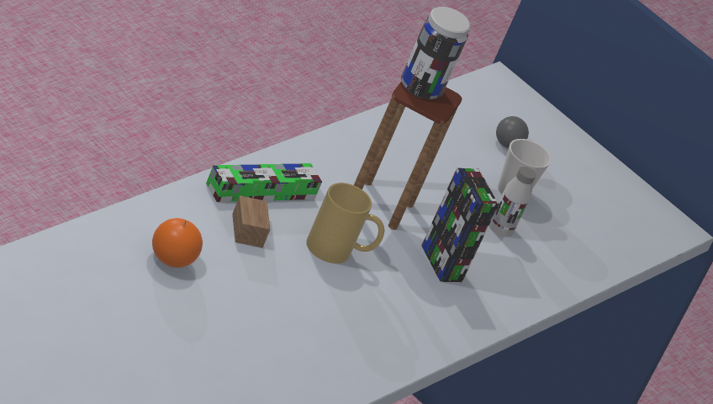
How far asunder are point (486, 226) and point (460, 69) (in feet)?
6.505

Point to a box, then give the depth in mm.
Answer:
(459, 225), 4728 mm

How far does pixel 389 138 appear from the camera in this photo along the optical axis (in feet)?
15.949

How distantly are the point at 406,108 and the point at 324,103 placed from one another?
4.155ft

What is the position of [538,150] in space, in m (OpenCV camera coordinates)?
(0.309, -0.088, 5.030)

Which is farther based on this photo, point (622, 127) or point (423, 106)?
point (622, 127)

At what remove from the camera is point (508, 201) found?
16.069ft

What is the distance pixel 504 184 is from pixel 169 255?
732 mm

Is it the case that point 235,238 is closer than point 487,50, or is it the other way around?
point 235,238

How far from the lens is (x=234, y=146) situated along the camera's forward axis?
615.7 cm

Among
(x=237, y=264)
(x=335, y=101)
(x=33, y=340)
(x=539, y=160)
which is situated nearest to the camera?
(x=33, y=340)

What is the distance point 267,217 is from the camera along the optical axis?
468.7cm

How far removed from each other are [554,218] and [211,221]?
656 mm

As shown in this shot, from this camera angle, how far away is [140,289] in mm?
4505

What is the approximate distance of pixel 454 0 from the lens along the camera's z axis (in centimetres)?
690.3

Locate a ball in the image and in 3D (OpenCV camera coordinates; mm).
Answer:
(511,130), at (267, -123, 5108)

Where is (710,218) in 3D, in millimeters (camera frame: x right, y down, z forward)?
(615, 28, 5139)

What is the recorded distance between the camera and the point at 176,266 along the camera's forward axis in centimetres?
455.1

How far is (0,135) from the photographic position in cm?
591.4
